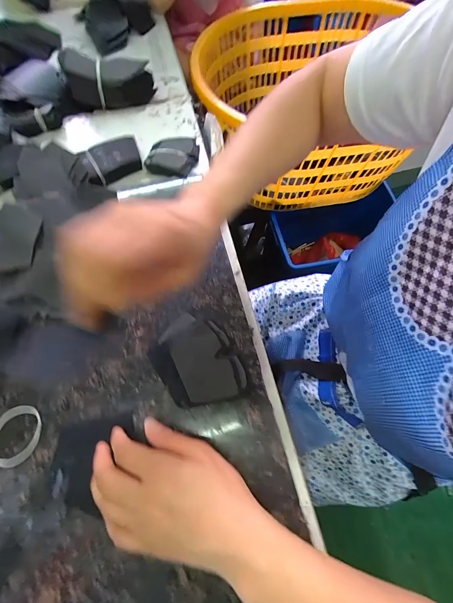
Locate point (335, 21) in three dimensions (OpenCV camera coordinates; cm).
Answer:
(28.0, -72.1, 70.4)

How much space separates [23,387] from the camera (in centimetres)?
29.7

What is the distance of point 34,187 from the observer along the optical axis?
1.210 ft

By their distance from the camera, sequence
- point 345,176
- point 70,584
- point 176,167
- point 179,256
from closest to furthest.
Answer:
1. point 179,256
2. point 70,584
3. point 176,167
4. point 345,176

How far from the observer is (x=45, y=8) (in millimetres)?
637

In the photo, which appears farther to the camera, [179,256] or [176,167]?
[176,167]

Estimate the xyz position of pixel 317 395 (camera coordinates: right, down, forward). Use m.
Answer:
(0.112, 0.116, 0.336)

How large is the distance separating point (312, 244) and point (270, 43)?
63.6 centimetres

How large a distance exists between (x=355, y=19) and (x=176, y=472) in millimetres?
1052

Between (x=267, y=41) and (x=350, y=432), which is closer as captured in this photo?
(x=350, y=432)

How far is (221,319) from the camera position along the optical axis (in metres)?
0.34

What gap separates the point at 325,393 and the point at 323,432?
56mm

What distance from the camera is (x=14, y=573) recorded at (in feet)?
0.80

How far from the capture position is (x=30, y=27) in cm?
57.8

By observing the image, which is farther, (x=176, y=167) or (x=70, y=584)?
(x=176, y=167)

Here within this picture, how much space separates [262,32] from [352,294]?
0.82 m

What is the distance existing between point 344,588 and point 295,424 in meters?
0.17

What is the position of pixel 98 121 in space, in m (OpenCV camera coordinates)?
(-0.233, -0.330, 0.499)

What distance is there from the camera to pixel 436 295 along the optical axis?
202 mm

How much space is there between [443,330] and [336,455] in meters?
0.24

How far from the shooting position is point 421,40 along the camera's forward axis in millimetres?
206

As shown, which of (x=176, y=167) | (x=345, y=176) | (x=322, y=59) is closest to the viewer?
(x=322, y=59)

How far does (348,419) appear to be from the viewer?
1.109ft
